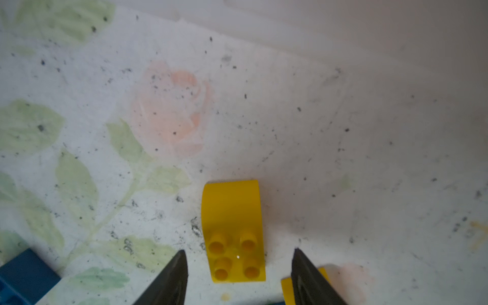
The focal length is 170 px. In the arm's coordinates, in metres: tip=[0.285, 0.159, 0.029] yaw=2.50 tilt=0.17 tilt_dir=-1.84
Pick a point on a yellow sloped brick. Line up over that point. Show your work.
Yellow sloped brick: at (232, 232)
Spot straight below the gripper: (241, 255)
Error right in the image ~ -0.004 m
Error up in the image ~ 0.013 m
Image right, in the arm's axes = (cos(yaw), sin(yaw)) = (cos(2.50), sin(2.50)) = (-0.801, 0.598)
Image up, in the arm's axes = (-sin(yaw), cos(yaw)) = (-0.598, -0.801)
Move = error right * image right + error up * image up = -0.004 * (-0.801, 0.598) + 0.013 * (-0.598, -0.801) = (-0.005, -0.013) m
Goal = tip + move = (0.285, 0.159) + (-0.005, -0.013) = (0.280, 0.146) m
Distance to move = sqrt((-0.005)**2 + (-0.013)**2) = 0.014 m
Lined up before the move (within 0.02 m)? 0.014 < 0.02, so yes
